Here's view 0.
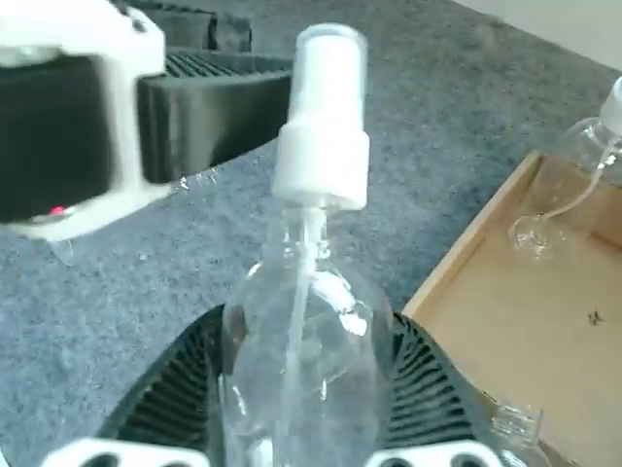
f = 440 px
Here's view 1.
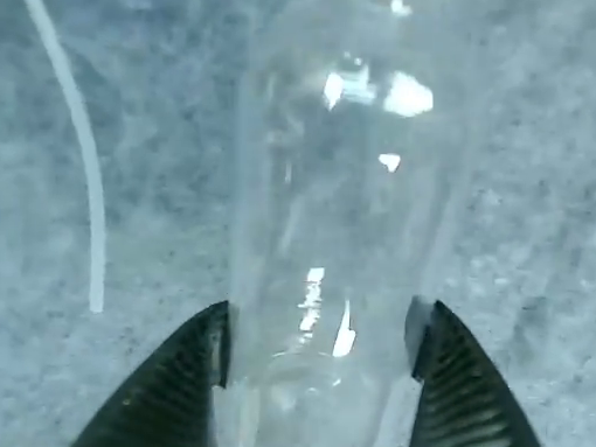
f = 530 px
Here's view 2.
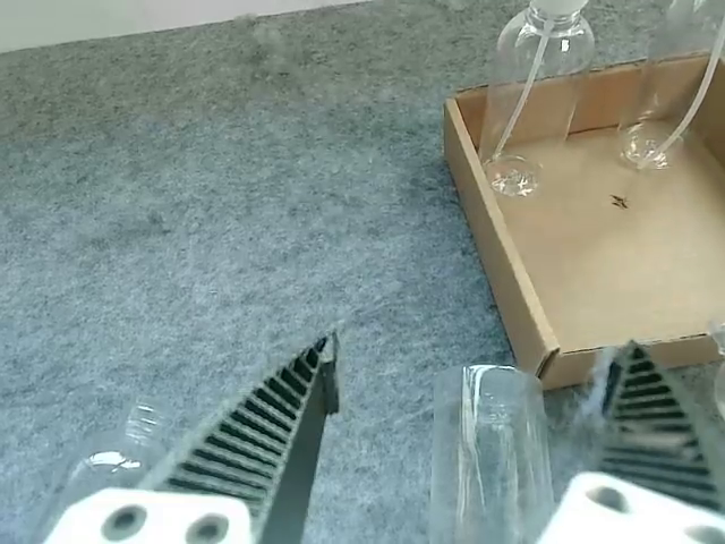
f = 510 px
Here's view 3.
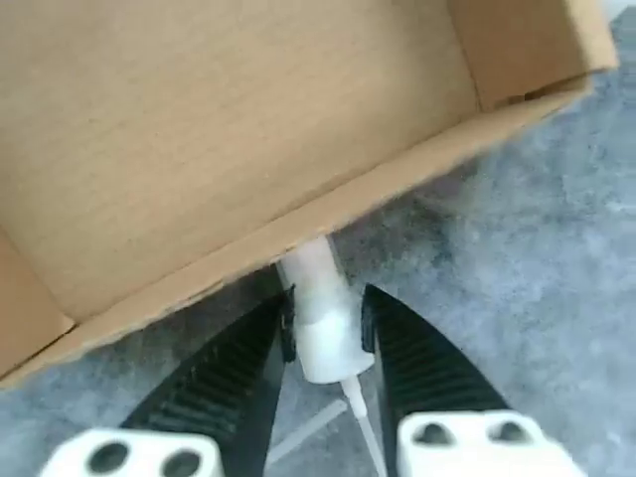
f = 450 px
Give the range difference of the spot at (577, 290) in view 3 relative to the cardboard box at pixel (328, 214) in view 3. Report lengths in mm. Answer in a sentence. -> The extra depth of the spot at (577, 290) in view 3 over the cardboard box at pixel (328, 214) in view 3 is 36 millimeters.
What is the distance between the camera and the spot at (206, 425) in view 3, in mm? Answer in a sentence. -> The z-distance from the camera to the spot at (206, 425) in view 3 is 82 millimeters.
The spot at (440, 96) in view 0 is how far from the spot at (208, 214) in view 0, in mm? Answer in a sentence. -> distance from the spot at (208, 214) in view 0 to the spot at (440, 96) in view 0 is roughly 210 millimeters
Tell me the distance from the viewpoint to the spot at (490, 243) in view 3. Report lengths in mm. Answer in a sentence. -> Judging by eye, the spot at (490, 243) in view 3 is 132 millimeters from the camera.
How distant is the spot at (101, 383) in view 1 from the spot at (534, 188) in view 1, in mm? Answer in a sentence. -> Going straight from the spot at (534, 188) in view 1 to the spot at (101, 383) in view 1 covers 139 millimeters.
